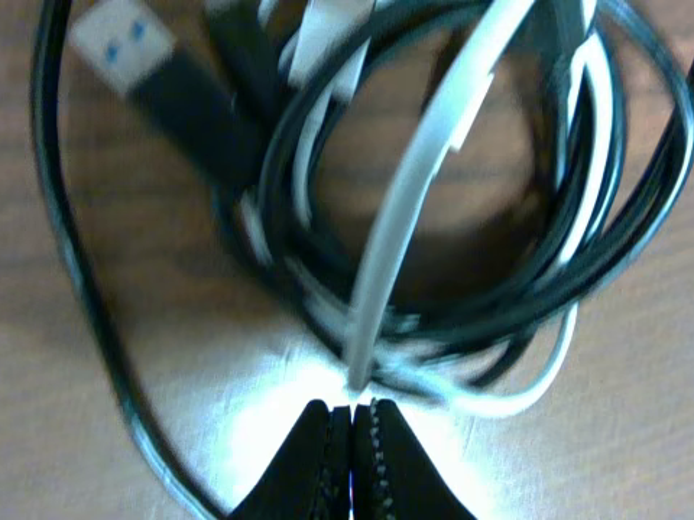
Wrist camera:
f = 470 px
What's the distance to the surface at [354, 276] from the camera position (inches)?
4.3 in

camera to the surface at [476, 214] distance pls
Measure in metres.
0.124 m

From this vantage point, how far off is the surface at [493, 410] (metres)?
0.130 m

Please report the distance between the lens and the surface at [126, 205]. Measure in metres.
0.110 m

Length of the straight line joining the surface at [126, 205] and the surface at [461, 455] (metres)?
0.113 m

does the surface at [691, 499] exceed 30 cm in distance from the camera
no

